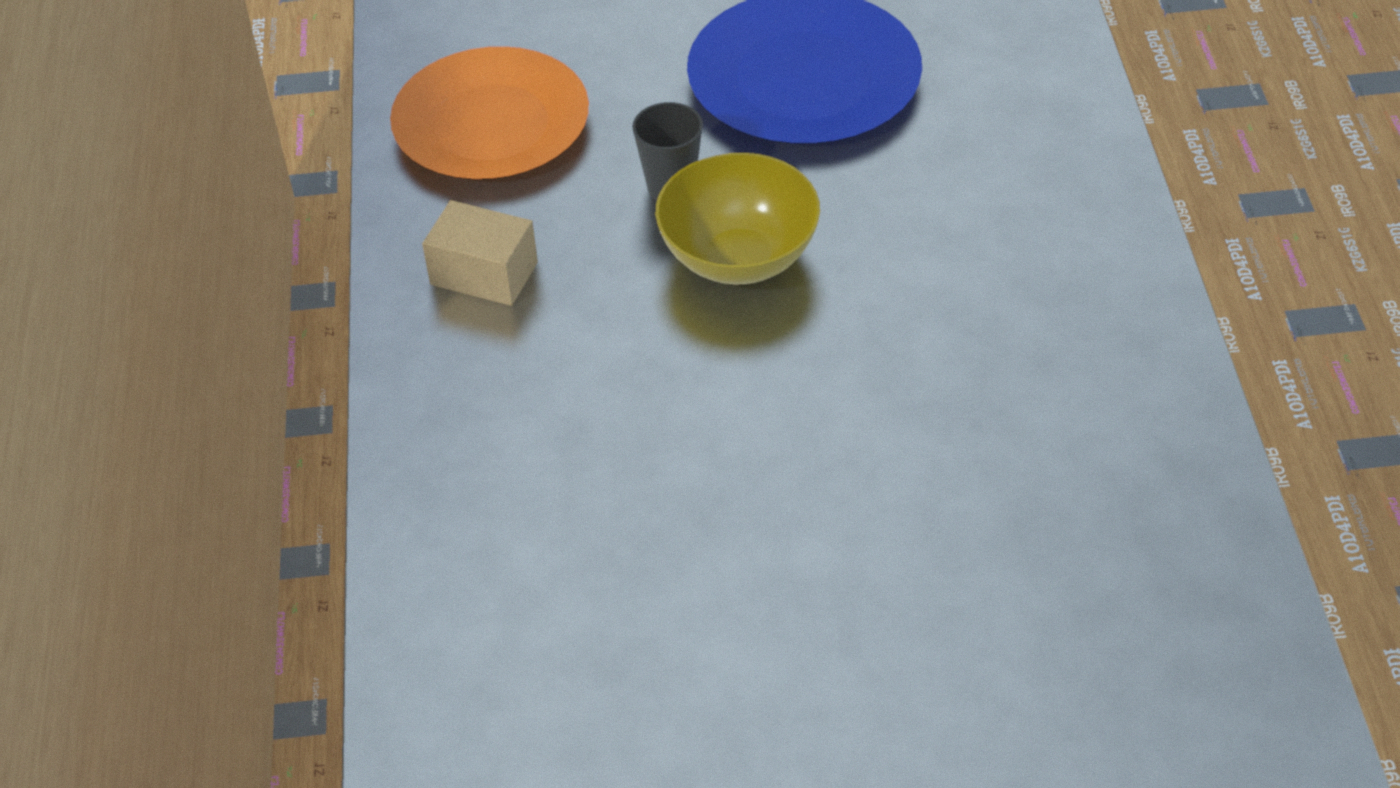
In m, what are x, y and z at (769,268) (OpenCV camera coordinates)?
(0.068, -0.122, 2.003)

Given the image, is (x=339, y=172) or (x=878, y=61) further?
(x=339, y=172)

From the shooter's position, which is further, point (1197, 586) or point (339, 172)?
point (339, 172)

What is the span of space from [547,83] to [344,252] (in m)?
0.962

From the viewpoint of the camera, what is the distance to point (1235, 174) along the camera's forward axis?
3.184 metres

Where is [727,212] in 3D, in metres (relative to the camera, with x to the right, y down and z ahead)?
(0.028, -0.187, 2.116)

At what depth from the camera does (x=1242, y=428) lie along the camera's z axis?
1919mm

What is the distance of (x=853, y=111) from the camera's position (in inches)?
87.36

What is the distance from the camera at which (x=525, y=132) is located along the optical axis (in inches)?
87.38

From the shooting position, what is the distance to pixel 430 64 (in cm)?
227.4

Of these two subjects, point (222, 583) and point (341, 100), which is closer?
point (222, 583)

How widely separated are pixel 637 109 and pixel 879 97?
0.264 meters

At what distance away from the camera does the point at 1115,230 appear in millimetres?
2096

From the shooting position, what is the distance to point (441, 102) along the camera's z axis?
225.4 cm

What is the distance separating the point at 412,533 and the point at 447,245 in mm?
316

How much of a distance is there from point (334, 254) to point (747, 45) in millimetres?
1050

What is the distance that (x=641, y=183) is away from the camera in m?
2.166
